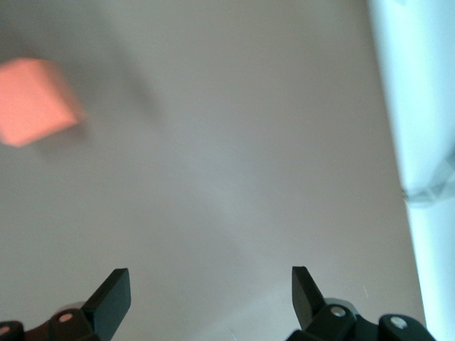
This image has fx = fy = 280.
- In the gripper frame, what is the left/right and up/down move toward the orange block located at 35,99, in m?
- It's 0.176 m to the left and 0.117 m up in the gripper's frame.
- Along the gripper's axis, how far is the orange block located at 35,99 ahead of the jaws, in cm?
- About 11.7 cm along the axis.
